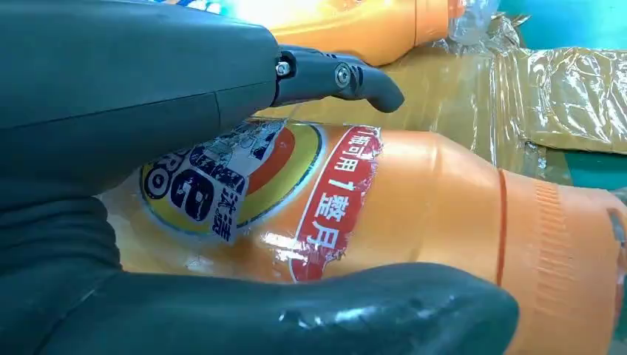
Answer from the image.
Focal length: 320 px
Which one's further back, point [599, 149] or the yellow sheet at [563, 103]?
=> The farther one is the yellow sheet at [563, 103].
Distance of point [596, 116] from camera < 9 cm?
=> nope
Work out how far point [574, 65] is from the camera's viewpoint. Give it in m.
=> Around 0.232 m.
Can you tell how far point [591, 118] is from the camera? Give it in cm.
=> Depth: 19.2 cm.
